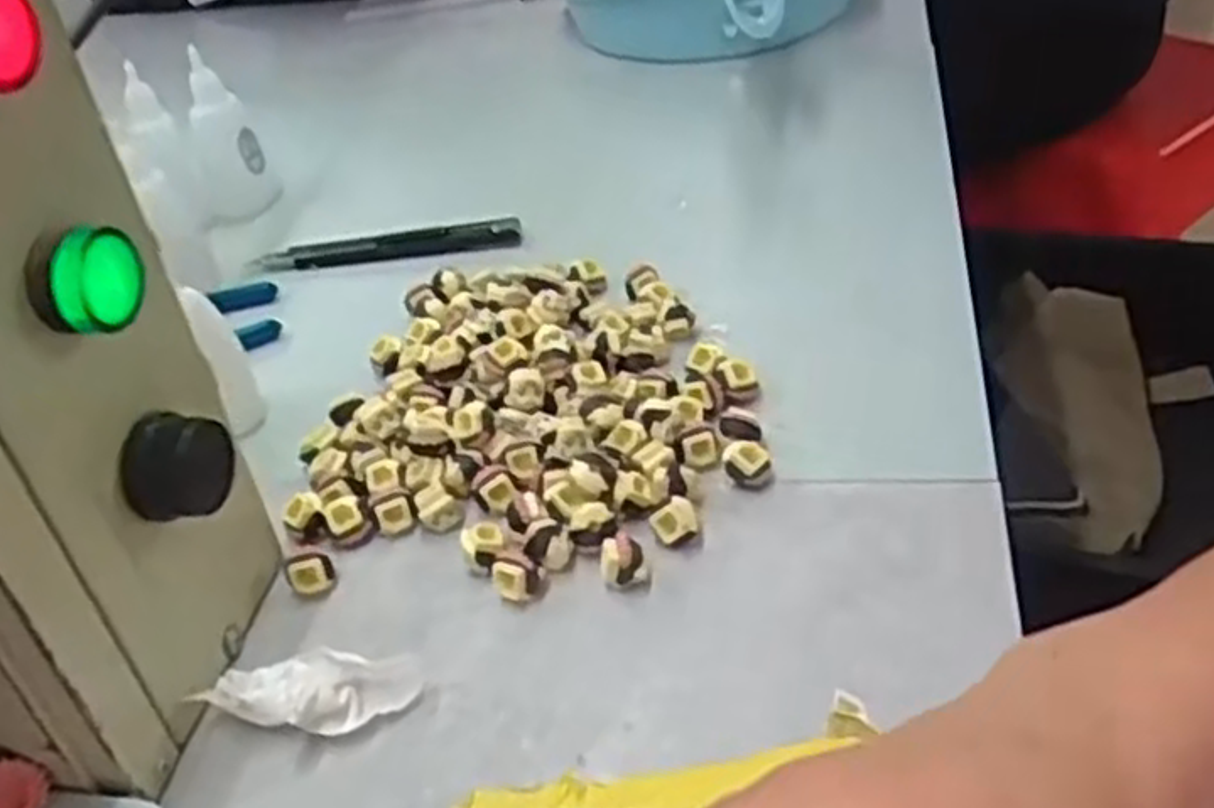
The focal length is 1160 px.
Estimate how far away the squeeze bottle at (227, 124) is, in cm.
65.5
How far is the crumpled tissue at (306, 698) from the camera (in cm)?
35.3
